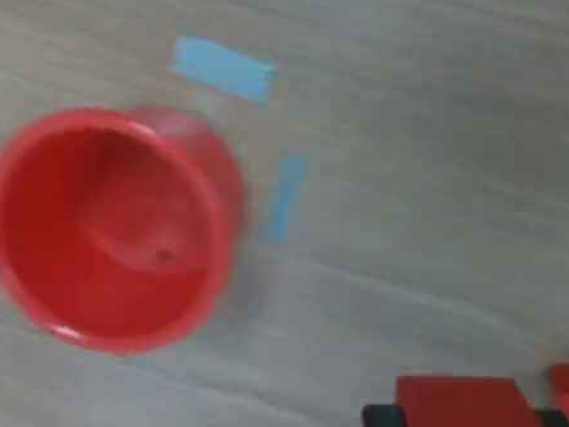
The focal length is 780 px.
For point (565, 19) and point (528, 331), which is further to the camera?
point (528, 331)

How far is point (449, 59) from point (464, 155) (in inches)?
1.67

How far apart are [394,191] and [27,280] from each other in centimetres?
15.9

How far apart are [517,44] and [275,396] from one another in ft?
0.66

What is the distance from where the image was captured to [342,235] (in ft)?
1.17

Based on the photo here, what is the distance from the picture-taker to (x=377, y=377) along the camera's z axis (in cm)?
37.5

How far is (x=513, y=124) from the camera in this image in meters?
0.33

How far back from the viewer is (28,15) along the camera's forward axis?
0.35 meters

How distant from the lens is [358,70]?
0.34 m

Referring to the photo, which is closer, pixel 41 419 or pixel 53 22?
pixel 53 22

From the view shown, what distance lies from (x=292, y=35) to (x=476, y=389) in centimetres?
21.2

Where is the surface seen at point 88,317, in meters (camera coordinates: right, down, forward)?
(-0.080, 0.042, 0.325)

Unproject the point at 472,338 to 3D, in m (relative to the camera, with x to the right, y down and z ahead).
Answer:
(0.087, 0.058, 0.362)

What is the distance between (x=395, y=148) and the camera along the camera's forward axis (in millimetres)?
342

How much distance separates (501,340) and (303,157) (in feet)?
0.41

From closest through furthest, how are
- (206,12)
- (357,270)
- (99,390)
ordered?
(206,12) < (357,270) < (99,390)

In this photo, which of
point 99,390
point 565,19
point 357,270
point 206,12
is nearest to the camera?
point 565,19

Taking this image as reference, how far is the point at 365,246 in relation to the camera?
35.8 centimetres

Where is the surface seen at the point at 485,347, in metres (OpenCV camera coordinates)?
(0.093, 0.062, 0.362)

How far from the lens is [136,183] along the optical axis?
36.1 cm

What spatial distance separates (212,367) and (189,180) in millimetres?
137

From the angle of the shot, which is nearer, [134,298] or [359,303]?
[134,298]

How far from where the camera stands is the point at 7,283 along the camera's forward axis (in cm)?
31.2
